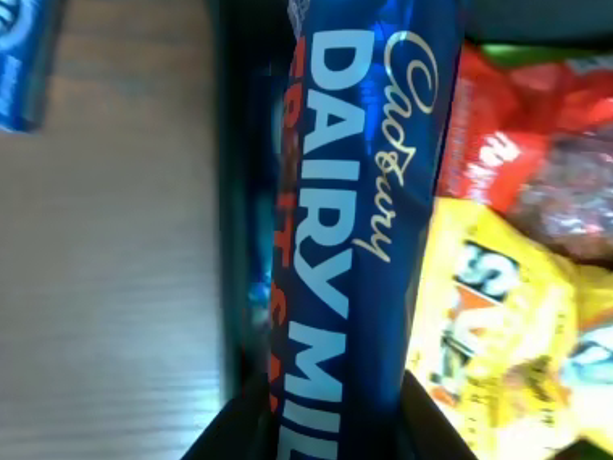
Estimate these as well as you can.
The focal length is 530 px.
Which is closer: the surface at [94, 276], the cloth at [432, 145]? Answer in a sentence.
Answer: I can't spot any cloth.
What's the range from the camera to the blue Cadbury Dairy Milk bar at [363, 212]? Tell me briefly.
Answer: Depth: 7.1cm.
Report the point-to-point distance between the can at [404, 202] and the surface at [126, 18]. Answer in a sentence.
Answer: I can't see the can here.
